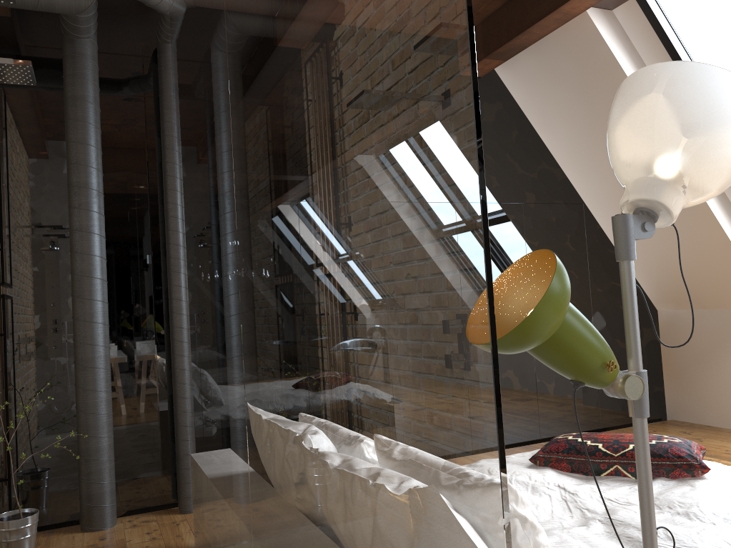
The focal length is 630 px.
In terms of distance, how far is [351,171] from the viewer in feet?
3.79

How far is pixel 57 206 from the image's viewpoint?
397cm

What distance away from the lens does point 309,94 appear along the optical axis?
135cm

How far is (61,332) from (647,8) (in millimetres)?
4357

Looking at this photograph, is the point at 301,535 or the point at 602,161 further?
the point at 602,161

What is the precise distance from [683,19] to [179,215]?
138 inches

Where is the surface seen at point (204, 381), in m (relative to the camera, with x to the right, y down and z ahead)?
(-0.71, 0.47, 2.79)

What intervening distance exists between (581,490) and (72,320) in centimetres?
298

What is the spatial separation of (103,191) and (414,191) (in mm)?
3625

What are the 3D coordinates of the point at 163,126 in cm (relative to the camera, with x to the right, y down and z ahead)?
(-128, -94, 404)

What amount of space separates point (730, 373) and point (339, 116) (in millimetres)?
5209

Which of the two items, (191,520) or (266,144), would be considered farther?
(191,520)

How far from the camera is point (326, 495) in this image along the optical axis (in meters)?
1.35

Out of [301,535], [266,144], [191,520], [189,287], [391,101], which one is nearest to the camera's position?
[391,101]

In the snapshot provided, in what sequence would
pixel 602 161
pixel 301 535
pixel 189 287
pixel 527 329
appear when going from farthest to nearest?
pixel 602 161, pixel 189 287, pixel 301 535, pixel 527 329

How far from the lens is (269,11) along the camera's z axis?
1.62 metres

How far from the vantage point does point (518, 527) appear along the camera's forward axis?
59.8 inches

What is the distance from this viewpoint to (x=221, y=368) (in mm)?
2403

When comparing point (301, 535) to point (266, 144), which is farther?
point (266, 144)

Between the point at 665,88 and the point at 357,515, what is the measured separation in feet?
3.01

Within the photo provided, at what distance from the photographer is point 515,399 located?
5211mm

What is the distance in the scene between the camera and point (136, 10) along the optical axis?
424cm

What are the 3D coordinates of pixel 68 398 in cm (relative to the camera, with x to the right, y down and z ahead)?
(-184, 77, 391)
